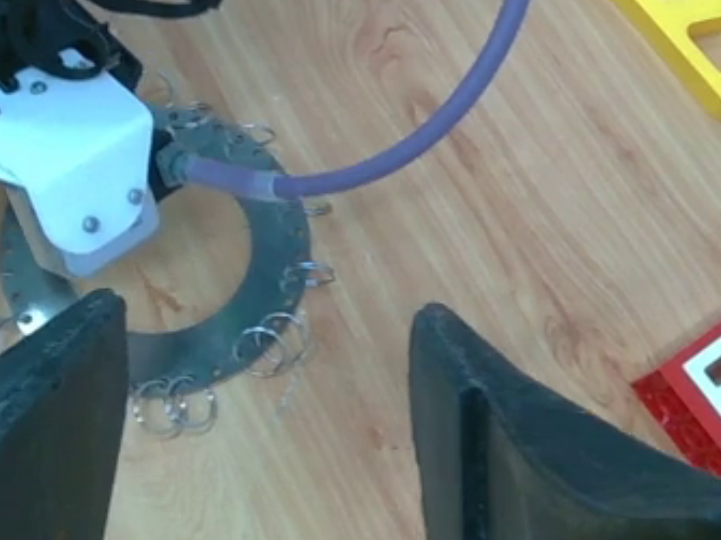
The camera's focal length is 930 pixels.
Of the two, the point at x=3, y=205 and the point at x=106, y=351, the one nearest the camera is the point at x=106, y=351.
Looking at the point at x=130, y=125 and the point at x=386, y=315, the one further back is the point at x=386, y=315.
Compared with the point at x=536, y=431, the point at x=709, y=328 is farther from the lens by 0.352 m.
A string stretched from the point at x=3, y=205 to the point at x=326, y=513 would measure 0.200 m.
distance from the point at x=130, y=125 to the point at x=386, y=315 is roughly 0.160 m
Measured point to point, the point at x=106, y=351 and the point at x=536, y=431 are 0.069 m apart.
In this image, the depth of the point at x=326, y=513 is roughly 0.390 m.
